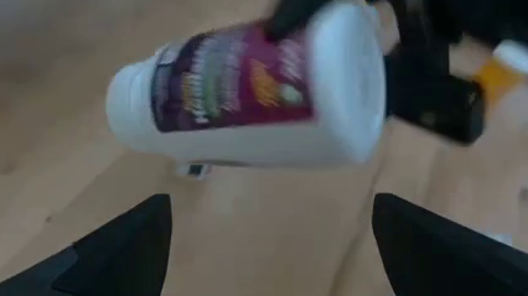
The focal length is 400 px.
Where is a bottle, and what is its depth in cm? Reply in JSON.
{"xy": [241, 100], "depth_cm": 15.8}
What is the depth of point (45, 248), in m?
0.26
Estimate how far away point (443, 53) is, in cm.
20.3
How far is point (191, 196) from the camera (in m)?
0.31
